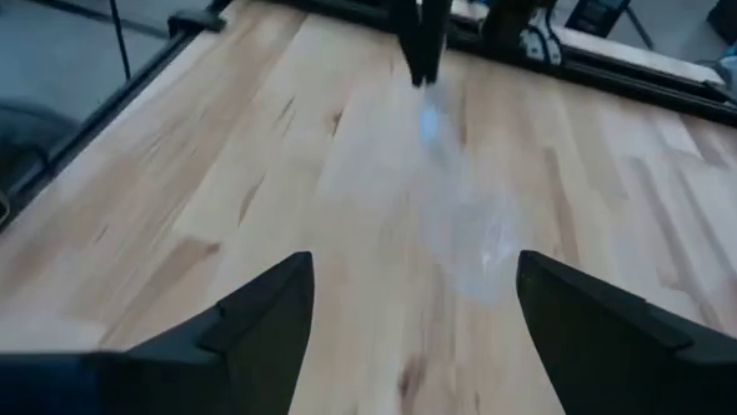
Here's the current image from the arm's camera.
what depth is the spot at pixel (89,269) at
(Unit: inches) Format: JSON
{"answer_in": 10.2}
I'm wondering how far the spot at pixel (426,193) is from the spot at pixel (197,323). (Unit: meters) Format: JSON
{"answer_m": 0.304}
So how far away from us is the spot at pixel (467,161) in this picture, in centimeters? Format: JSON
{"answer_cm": 39.8}
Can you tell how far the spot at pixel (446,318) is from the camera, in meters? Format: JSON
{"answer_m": 0.282}
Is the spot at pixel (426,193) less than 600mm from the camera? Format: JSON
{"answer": true}
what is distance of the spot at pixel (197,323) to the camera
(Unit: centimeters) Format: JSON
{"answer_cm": 6.7}
